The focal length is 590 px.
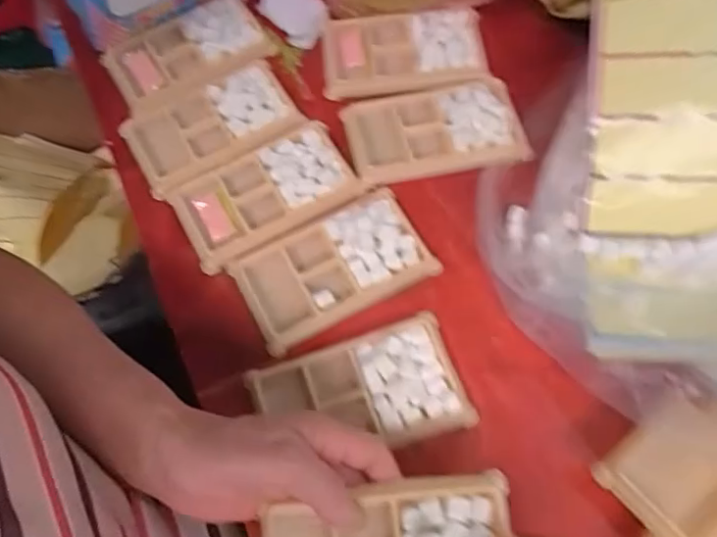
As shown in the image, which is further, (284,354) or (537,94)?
(537,94)

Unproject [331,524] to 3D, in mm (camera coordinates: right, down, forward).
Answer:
(-15, 136, 310)

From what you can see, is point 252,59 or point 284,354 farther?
point 252,59

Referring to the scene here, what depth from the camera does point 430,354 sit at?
0.402 meters

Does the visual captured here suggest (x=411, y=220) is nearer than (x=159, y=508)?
No

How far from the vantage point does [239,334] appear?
0.426 meters

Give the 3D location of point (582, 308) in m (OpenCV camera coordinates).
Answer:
(0.142, 0.025, 0.380)

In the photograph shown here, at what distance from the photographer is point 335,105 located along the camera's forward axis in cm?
49.7

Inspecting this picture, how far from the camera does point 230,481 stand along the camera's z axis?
0.965 ft

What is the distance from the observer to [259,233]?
445mm

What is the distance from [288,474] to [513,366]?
0.183 m

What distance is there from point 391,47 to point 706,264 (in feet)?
0.963

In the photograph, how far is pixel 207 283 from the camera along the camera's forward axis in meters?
0.441

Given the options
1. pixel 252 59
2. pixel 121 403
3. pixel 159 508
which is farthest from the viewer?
pixel 252 59

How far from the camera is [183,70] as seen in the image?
0.513 meters

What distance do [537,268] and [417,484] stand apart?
0.165 metres

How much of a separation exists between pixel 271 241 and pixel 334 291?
6.5cm

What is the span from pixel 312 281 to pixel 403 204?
9.8cm

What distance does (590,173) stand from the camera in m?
0.421

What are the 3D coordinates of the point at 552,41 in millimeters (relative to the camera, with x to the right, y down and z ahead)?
(169, -198, 519)

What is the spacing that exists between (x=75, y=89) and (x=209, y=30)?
2.260 ft

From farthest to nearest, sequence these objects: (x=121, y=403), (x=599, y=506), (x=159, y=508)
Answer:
(x=599, y=506) → (x=159, y=508) → (x=121, y=403)

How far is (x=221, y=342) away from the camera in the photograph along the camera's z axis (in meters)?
0.427
